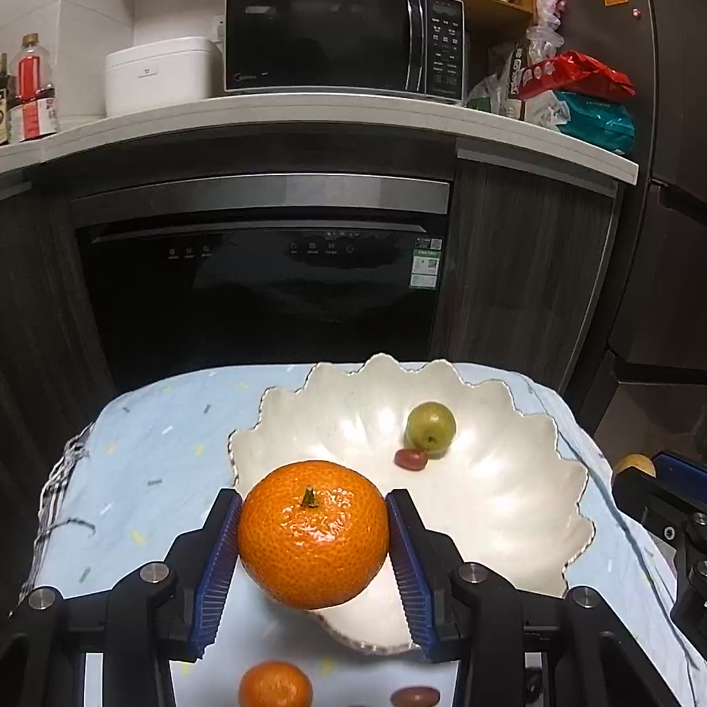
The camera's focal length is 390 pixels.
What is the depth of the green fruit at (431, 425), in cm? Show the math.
Physical size ≈ 4.6 cm
Opposite edges: (419, 448), (443, 404)
Size in the image = √((443 − 419)² + (448 − 404)²) = 50 px
Distance = focal length × physical size / size in the image = 390 × 4.6 / 50 = 35.9 cm
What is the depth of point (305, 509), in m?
0.099
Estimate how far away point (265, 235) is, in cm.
54.1
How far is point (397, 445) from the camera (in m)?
0.373
